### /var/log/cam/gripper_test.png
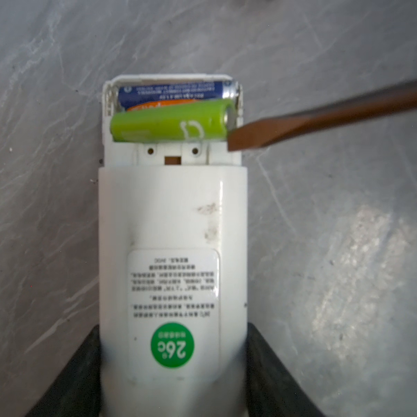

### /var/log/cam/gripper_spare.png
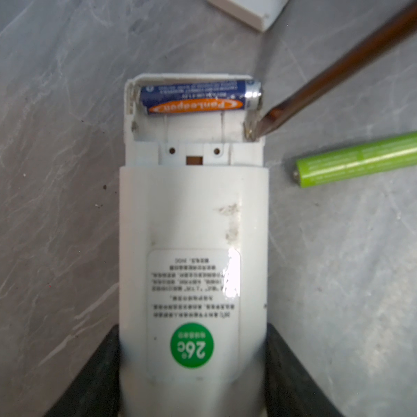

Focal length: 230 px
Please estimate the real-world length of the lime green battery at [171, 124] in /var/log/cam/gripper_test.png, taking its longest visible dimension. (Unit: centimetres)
4.2
